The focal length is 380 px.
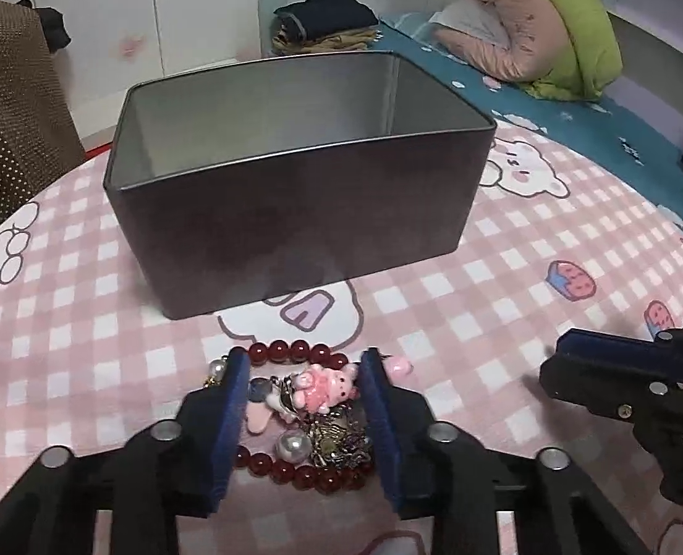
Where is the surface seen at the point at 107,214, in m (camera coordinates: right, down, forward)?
(-0.134, -0.036, 0.189)

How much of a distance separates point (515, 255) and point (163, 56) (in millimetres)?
1375

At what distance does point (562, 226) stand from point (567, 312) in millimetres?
67

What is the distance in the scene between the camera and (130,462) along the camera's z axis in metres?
0.06

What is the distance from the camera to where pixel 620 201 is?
230 mm

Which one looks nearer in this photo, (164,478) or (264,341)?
(164,478)

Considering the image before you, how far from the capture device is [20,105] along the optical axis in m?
0.47

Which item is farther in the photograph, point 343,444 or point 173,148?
point 173,148

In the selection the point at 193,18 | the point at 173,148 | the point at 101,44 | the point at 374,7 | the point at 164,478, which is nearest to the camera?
the point at 164,478

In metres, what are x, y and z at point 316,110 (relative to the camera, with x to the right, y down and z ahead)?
(-0.013, -0.093, 0.199)

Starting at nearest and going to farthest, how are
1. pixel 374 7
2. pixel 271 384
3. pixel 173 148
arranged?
pixel 271 384, pixel 173 148, pixel 374 7

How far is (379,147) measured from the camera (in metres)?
0.12

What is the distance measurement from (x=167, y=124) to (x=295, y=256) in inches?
4.07

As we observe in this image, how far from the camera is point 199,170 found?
103mm

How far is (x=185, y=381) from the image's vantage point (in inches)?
5.25

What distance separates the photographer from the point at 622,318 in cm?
16.3

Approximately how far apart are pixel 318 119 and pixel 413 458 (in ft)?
0.60

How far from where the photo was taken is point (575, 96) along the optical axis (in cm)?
110.6

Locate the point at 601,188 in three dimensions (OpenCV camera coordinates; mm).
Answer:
(201, -65, 238)

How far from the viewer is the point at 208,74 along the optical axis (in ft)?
0.53

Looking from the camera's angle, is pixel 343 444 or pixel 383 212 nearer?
pixel 343 444

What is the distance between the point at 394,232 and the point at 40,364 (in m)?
0.17

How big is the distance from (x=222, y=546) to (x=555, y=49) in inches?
56.01
